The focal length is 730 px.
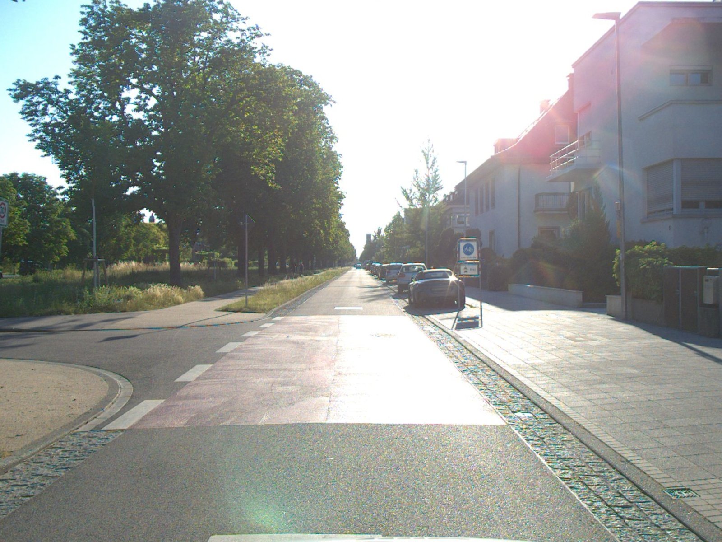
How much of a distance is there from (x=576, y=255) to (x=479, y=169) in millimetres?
24701

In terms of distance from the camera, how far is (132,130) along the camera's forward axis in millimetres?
36222

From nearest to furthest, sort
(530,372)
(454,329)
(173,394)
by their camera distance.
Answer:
(173,394) → (530,372) → (454,329)

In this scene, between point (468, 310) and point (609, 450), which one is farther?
point (468, 310)

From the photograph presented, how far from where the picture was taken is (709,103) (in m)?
21.8

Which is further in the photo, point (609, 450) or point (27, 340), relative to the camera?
point (27, 340)

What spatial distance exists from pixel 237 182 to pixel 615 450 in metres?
45.3

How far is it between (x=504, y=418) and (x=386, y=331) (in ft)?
30.7

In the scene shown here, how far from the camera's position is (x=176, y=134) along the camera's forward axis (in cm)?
3202

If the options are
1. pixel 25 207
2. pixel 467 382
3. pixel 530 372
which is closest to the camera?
pixel 467 382

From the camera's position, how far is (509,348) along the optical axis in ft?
42.5

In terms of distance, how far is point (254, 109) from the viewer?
36384 millimetres

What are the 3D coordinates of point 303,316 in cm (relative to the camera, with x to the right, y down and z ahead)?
(-178, 133, 2250)

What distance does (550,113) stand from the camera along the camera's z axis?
164 feet

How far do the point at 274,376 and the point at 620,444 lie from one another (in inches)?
205

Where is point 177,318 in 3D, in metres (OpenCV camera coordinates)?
(-5.26, 1.30, 20.94)

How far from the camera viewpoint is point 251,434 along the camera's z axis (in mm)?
6861

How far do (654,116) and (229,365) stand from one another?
17.5 meters

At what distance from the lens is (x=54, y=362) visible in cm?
1220

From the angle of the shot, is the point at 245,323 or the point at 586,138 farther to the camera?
the point at 586,138

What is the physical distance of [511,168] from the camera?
47.3 meters

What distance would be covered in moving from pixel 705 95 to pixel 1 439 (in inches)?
950

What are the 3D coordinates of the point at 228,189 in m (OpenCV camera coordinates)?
(-9.13, -5.36, 50.38)
